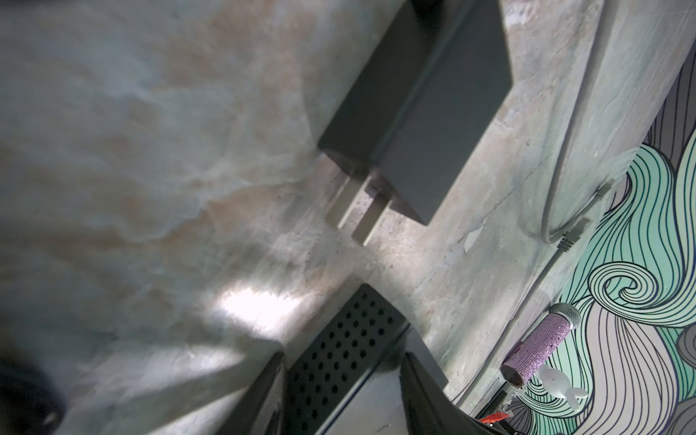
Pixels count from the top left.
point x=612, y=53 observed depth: 7.4 in.
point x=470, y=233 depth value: 6.1 in.
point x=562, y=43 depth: 5.4 in.
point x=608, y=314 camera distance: 22.0 in.
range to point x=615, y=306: 21.5 in.
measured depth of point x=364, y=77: 2.6 in.
